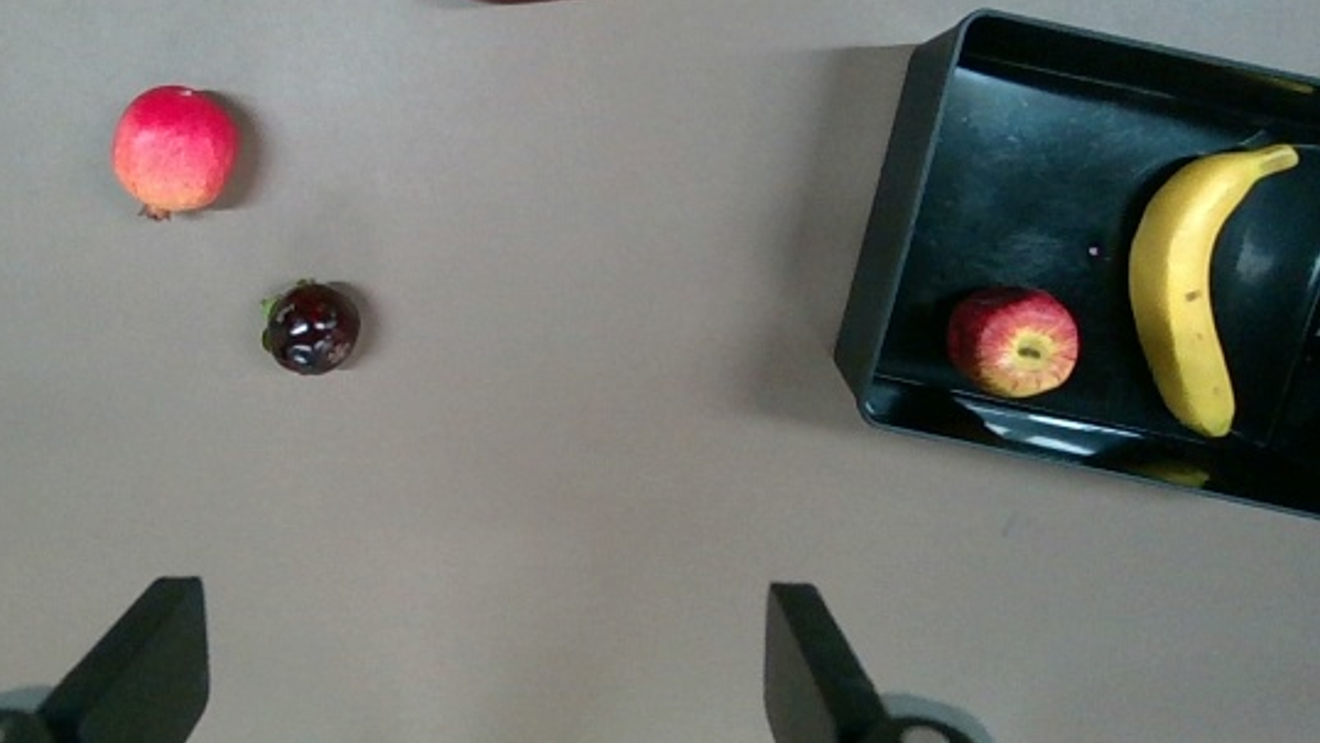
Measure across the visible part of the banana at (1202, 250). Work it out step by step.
Actual span: about 16.3 cm
Edges: (1165, 400), (1227, 153)
Apparent span = sqrt((1227 - 1165)^2 + (400 - 153)^2) = 255 px
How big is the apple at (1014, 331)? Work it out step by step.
Actual span: about 6.8 cm
Edges: (1014, 288), (1014, 398)
Apparent span = 398 - 288 = 110 px
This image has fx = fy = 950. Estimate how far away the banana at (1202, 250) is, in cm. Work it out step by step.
Distance = focal length * actual span / apparent span = 950 * 16.3 / 255 = 60.7 cm
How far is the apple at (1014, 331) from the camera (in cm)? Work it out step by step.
Distance = focal length * actual span / apparent span = 950 * 6.8 / 110 = 58.7 cm
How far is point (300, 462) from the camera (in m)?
0.682
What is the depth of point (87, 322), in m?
0.671
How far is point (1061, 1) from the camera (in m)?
0.605
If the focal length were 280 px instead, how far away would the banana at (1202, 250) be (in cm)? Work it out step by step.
Distance = focal length * actual span / apparent span = 280 * 16.3 / 255 = 17.9 cm
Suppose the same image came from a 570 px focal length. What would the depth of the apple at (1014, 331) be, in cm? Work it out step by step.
Distance = focal length * actual span / apparent span = 570 * 6.8 / 110 = 35.2 cm
